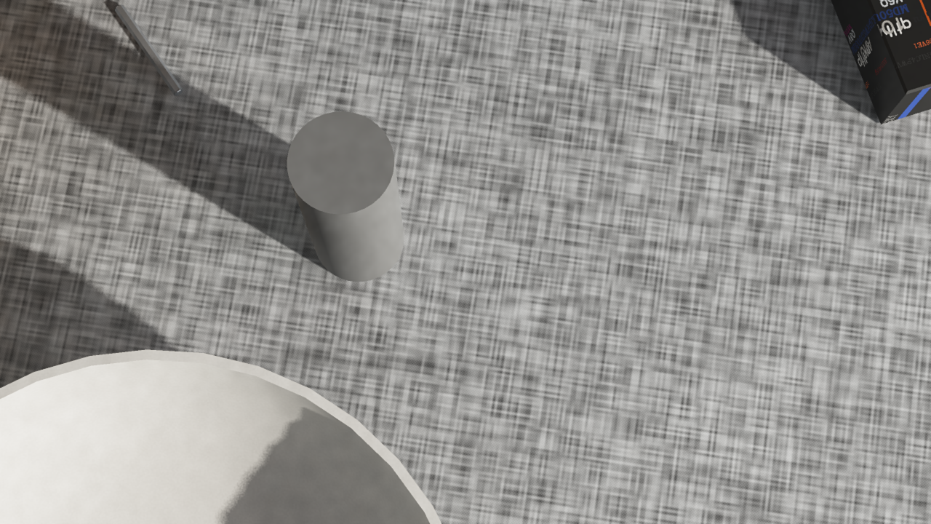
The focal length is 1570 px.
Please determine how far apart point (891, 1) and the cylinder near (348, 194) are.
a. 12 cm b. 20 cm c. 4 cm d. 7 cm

b

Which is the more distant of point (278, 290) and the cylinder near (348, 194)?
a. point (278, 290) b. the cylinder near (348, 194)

a

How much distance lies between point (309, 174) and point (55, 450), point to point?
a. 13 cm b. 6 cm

a

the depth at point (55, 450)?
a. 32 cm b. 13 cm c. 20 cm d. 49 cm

d

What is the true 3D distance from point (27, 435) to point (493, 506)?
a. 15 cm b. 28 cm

a

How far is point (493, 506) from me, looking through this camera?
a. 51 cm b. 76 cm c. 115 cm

a

